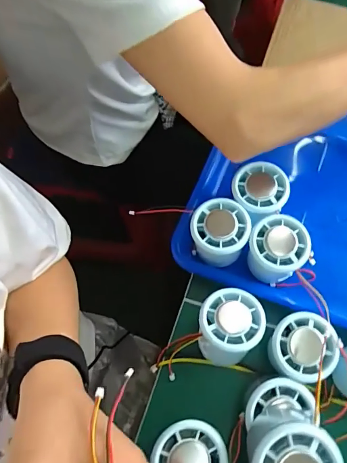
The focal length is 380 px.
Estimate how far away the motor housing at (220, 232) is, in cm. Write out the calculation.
Opposite edges: (220, 197), (220, 267)
True span ≈ 6.9 cm
Apparent span = 267 - 197 = 70 px
Distance from the camera = focal length · true span / apparent span = 380 · 6.9 / 70 = 37.5 cm
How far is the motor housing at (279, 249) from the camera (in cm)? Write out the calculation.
Opposite edges: (279, 214), (279, 282)
True span ≈ 6.8 cm
Apparent span = 282 - 214 = 68 px
Distance from the camera = focal length · true span / apparent span = 380 · 6.8 / 68 = 38.0 cm
